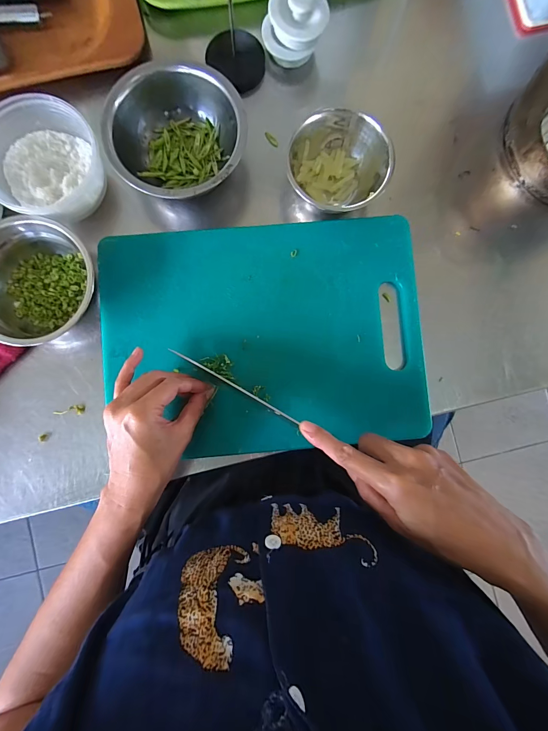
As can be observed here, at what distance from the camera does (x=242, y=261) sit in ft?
1.152

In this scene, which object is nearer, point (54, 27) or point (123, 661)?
point (123, 661)

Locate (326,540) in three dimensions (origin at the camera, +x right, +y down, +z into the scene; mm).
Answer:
(38, 127, 230)

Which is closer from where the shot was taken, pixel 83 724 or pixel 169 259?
pixel 83 724

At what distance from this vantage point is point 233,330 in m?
0.347

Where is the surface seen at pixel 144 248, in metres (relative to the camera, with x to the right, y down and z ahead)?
(-0.144, -0.130, 0.353)

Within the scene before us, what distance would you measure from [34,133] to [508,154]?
1.723ft

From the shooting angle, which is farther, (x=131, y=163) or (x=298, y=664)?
(x=131, y=163)

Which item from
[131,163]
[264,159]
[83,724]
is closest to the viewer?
[83,724]

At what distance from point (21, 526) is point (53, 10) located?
1500mm

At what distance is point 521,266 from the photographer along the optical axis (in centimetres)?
43.8

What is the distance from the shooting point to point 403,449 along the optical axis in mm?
251

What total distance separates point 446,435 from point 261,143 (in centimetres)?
120.4

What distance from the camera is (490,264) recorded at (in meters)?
0.448

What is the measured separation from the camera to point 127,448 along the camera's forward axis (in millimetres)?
271

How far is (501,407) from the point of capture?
120.2 centimetres

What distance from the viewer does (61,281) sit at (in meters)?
0.345

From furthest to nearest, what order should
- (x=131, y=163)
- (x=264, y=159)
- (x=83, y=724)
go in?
(x=264, y=159), (x=131, y=163), (x=83, y=724)

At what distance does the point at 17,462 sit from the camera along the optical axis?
13.56 inches

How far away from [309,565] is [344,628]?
0.039 metres

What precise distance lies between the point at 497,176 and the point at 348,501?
1.397ft

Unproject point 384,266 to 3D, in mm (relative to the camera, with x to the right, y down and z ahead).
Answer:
(123, -110, 352)

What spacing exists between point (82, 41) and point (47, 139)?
0.472 feet
